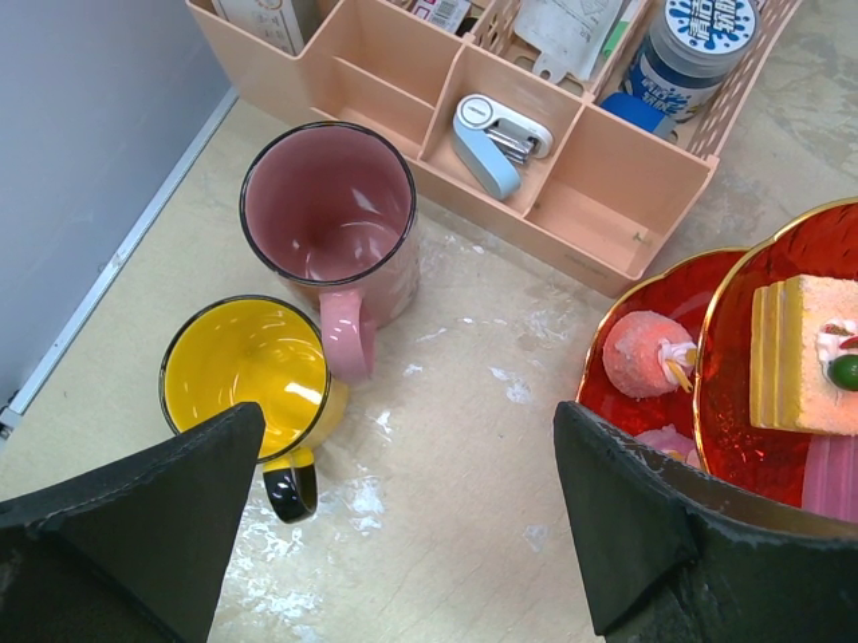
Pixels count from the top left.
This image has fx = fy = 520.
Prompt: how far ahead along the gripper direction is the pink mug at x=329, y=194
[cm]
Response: Roughly 19.1 cm ahead of the tips.

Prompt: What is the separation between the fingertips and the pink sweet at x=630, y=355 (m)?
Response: About 0.202 m from the pink sweet at x=630, y=355.

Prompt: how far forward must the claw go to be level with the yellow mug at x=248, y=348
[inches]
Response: 5.2 in.

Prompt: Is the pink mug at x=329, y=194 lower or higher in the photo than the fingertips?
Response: In the photo, the pink mug at x=329, y=194 appears higher than the fingertips.

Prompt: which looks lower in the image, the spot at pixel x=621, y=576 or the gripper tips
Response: In the image, the spot at pixel x=621, y=576 appears lower than the gripper tips.

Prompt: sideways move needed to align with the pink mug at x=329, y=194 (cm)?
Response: About 5.5 cm to the left, I think.

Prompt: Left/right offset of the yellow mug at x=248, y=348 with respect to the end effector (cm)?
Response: From here, 11.0 cm to the left.

